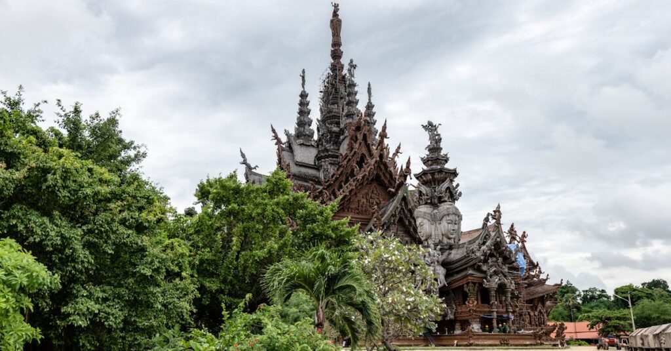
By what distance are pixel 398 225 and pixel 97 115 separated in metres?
18.1

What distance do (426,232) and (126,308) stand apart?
21147 mm

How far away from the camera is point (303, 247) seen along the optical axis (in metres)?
19.0

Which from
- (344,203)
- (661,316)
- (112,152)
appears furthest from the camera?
(661,316)

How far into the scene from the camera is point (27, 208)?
36.5 feet

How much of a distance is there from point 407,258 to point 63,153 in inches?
434

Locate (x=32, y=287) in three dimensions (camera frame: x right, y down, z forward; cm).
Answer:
(-493, 181, 815)

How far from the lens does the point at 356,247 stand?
62.4 feet

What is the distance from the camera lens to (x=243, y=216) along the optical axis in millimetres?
17891

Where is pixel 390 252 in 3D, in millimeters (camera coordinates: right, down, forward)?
(1848, 2611, 16906)

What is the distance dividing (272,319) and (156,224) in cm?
692

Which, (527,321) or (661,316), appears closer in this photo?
(527,321)

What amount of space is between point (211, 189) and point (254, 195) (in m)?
1.56

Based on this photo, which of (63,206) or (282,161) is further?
(282,161)

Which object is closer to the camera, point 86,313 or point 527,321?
point 86,313

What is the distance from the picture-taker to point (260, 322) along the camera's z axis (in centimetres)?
1187

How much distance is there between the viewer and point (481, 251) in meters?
27.7

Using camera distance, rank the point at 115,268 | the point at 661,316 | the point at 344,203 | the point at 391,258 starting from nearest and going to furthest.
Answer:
the point at 115,268
the point at 391,258
the point at 344,203
the point at 661,316

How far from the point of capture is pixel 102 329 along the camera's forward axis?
40.9 feet

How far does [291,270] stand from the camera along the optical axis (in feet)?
35.7

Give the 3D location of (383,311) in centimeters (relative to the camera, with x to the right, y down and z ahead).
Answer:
(153, 431, 1591)

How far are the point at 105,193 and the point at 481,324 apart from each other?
2244cm

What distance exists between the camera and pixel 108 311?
11.7 m
